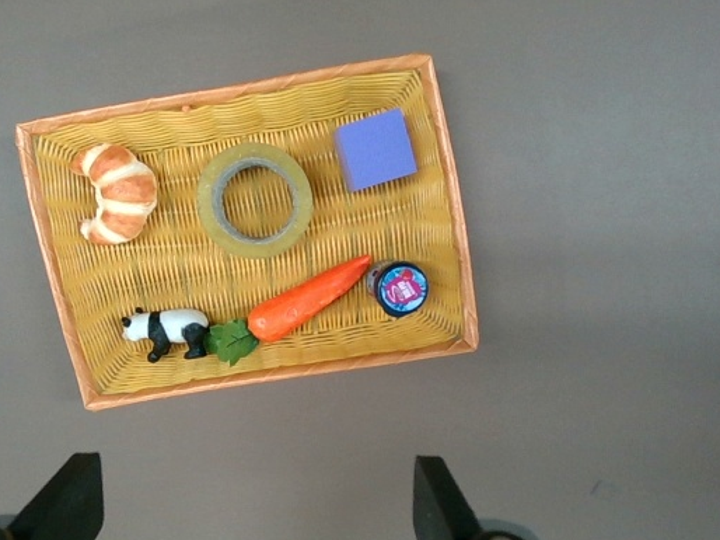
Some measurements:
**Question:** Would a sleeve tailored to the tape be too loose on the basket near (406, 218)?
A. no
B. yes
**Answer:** A. no

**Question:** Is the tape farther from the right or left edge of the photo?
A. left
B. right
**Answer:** B. right

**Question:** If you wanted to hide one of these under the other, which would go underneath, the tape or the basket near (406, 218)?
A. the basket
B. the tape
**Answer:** B. the tape

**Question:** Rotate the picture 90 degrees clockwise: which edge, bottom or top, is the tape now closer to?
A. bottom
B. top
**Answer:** B. top

